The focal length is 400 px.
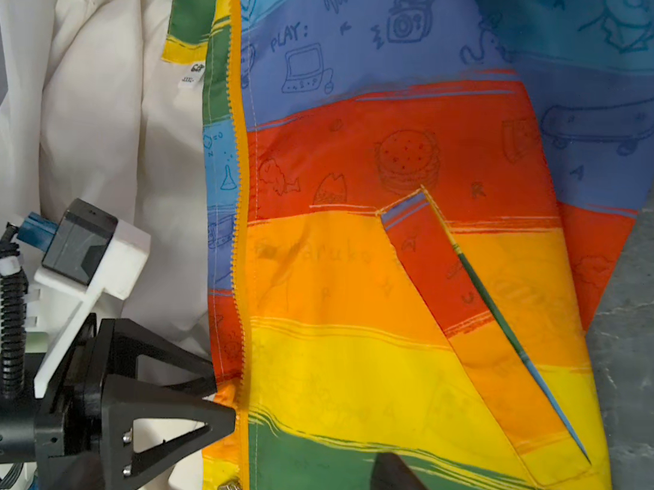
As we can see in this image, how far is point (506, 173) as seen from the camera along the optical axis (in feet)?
0.597

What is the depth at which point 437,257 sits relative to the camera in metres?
0.185

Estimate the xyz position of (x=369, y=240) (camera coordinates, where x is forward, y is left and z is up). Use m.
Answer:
(0.193, -0.017, 0.002)

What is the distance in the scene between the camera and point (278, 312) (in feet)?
0.682

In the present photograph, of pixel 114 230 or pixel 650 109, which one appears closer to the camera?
pixel 114 230

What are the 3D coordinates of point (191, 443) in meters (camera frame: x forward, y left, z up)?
(0.219, 0.078, -0.107)

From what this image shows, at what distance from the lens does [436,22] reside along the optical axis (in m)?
0.185

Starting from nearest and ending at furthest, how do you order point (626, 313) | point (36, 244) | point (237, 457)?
point (36, 244)
point (626, 313)
point (237, 457)

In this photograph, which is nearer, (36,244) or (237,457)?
(36,244)

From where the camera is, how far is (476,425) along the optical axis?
18.5 cm

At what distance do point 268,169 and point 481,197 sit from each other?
3.82 inches

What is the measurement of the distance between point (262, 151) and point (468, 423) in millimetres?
150

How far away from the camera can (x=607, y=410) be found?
21.7cm

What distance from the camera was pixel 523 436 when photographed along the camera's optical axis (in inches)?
7.18

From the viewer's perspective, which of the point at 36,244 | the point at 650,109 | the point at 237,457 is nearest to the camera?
the point at 36,244

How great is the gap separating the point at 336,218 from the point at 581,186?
0.339 ft

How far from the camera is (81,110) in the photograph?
9.86 inches

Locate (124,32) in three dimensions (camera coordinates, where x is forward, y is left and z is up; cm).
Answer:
(25.5, 13.9, 13.9)

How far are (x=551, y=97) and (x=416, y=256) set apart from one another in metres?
0.087

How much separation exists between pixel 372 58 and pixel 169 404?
0.620 ft

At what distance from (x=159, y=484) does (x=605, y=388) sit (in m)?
0.268

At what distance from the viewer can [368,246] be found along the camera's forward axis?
19.3 cm

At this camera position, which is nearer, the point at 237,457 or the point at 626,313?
the point at 626,313
